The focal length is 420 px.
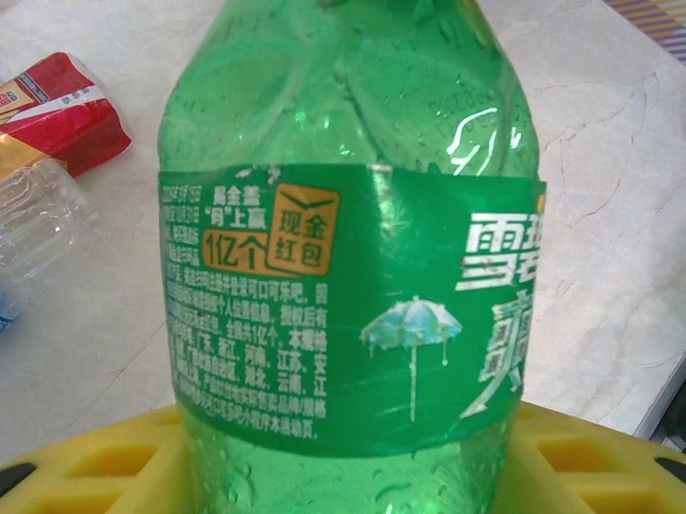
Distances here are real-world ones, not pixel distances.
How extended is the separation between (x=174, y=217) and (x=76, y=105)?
9.50 inches

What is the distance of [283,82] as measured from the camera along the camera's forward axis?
58 millimetres

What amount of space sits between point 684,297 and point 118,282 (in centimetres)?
41.6

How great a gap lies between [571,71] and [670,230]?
0.173m

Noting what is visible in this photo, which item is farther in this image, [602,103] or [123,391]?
[602,103]

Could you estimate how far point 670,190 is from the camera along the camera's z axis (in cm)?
36.5

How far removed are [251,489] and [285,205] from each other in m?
0.036

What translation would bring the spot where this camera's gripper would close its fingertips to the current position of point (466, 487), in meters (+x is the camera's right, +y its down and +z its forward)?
(0.017, -0.004, -0.036)

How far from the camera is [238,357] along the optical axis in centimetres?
5.1

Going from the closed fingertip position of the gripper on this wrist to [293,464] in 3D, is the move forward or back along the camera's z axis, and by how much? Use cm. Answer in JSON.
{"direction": "back", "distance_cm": 4.2}

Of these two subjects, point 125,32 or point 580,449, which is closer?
point 580,449

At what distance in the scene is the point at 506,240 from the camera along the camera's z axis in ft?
0.172

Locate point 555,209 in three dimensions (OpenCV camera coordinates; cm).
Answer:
(17.7, -4.0, 33.8)

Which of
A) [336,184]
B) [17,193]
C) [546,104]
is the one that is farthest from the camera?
[546,104]

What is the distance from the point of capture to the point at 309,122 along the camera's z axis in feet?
0.181

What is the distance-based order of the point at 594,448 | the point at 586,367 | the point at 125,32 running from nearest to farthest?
the point at 594,448 < the point at 586,367 < the point at 125,32

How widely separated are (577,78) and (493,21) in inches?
3.82

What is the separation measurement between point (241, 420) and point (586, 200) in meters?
0.373

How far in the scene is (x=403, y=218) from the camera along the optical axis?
0.153 feet

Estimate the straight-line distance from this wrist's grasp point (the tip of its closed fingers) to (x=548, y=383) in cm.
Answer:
24.5

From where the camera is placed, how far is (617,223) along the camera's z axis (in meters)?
0.343

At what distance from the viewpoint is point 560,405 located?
281mm

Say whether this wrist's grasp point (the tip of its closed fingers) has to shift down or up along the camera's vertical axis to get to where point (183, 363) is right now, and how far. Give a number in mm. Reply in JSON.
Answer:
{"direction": "up", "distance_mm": 21}

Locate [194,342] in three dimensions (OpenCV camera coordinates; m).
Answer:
(-0.019, 0.011, 0.055)

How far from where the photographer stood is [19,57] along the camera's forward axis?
0.311m

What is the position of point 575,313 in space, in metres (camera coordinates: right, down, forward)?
(0.175, 0.040, 0.307)

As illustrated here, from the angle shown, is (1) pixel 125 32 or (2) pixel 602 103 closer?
(1) pixel 125 32
